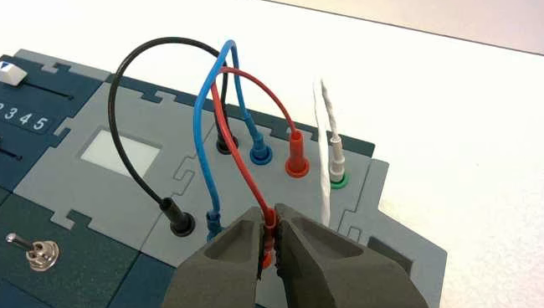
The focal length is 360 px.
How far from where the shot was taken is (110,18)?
0.412m

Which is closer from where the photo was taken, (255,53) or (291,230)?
(291,230)

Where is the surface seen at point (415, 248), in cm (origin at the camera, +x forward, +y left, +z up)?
(18.9, -7.4, -4.9)

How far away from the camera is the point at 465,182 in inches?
11.34

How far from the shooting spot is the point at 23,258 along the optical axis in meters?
0.192

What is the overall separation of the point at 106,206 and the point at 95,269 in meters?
0.038

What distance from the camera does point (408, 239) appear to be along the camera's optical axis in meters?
0.192

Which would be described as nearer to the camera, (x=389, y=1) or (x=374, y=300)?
(x=374, y=300)

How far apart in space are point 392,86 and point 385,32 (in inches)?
2.98

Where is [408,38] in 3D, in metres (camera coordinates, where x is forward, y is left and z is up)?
(0.372, -0.137, 0.117)

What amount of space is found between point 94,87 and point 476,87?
33.0cm

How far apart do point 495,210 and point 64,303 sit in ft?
0.966

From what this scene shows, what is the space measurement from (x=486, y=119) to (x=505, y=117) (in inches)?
0.64

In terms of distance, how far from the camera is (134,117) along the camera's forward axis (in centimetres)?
24.5

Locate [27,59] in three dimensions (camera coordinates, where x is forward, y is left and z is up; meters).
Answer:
(0.289, 0.210, 0.082)

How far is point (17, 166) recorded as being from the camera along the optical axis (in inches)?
8.96

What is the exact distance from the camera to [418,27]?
37.4 centimetres

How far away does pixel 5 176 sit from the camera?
0.223 m

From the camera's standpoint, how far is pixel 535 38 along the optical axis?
1.118 ft

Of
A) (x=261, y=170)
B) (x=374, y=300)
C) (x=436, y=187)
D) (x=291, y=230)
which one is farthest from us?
(x=436, y=187)

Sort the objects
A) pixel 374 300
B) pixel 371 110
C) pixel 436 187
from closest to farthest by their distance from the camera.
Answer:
pixel 374 300 → pixel 436 187 → pixel 371 110

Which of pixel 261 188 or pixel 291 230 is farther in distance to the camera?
pixel 261 188

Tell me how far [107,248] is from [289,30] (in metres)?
0.289
